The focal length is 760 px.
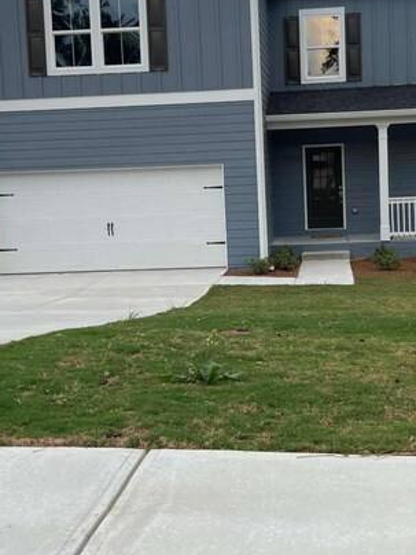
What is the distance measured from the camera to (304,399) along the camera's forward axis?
5.31 metres

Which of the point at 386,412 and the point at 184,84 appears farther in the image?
the point at 184,84

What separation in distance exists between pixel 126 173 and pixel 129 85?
5.73 feet

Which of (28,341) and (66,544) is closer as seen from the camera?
(66,544)

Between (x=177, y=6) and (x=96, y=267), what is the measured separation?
544cm

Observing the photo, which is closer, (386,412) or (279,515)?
(279,515)

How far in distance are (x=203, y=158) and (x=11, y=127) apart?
392 centimetres

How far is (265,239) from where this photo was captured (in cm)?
1538

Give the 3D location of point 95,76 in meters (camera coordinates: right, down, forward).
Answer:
(-2.23, -4.00, 15.06)

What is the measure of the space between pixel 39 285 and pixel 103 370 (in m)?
8.18

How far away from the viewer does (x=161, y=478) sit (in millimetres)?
4093

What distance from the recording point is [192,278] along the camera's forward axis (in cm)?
1415

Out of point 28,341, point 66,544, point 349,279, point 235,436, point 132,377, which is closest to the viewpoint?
point 66,544

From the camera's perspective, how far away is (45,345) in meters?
7.43

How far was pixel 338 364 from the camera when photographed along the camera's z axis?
6.26 m

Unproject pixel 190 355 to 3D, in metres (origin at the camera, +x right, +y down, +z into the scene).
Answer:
(-0.15, 0.66, 6.59)

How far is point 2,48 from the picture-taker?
15.2 metres

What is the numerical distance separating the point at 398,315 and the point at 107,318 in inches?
143

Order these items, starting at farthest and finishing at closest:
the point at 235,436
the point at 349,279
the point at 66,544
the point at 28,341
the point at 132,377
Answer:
the point at 349,279, the point at 28,341, the point at 132,377, the point at 235,436, the point at 66,544

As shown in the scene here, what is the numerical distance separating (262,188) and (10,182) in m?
5.17

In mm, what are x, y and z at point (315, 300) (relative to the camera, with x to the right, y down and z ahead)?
(1550, 321, 10898)

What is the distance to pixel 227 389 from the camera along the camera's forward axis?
5.58m

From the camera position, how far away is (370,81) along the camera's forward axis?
56.8 feet
